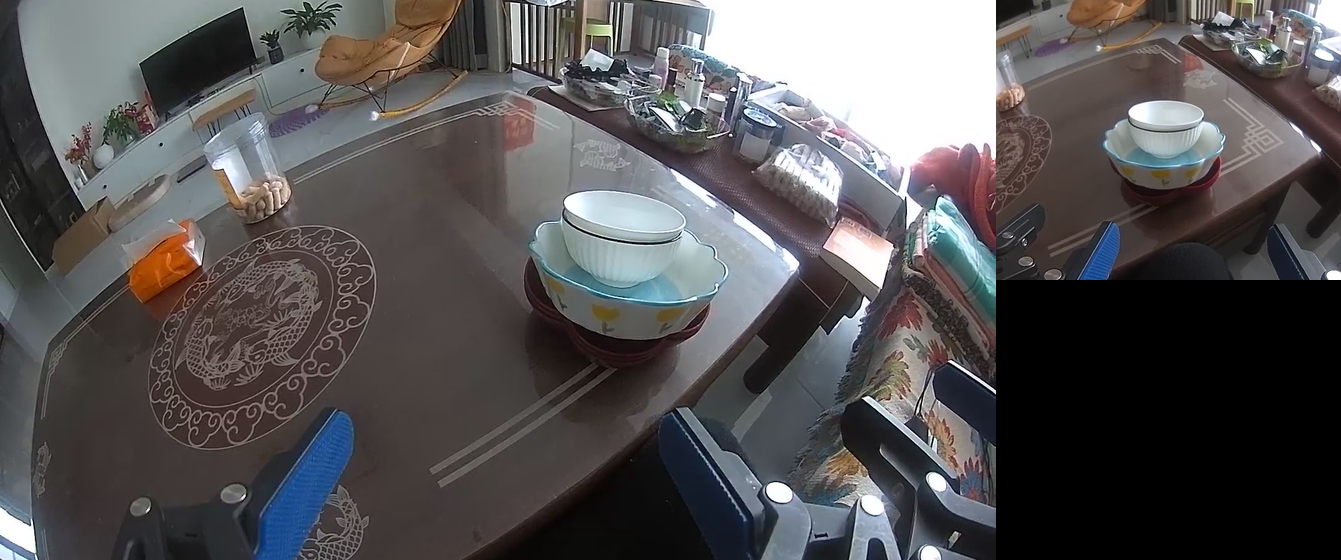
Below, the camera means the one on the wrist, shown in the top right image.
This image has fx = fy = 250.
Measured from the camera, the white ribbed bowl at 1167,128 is 32.7cm away.
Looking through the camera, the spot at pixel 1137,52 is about 81.1cm away.
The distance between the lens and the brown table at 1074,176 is 43.2cm.
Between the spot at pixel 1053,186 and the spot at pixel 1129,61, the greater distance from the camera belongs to the spot at pixel 1129,61.
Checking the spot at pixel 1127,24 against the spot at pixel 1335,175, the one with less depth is the spot at pixel 1335,175.
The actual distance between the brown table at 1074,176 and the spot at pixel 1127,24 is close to 257.7cm.
